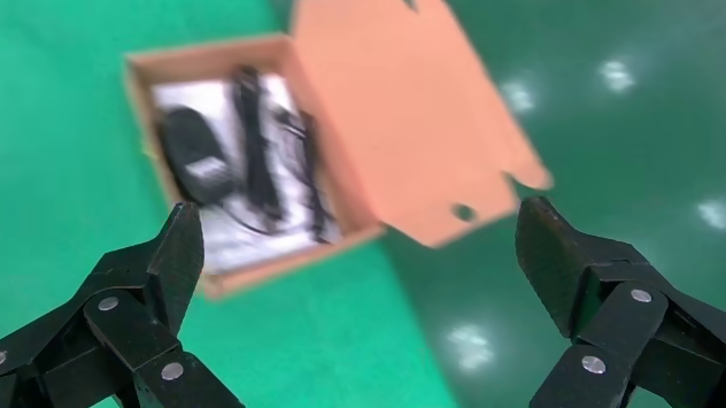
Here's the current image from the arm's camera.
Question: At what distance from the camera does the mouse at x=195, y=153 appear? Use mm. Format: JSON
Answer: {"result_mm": 489}

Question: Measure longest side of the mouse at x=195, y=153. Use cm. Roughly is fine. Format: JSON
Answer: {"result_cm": 11}

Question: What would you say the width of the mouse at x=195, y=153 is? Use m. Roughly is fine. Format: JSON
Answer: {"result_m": 0.05}

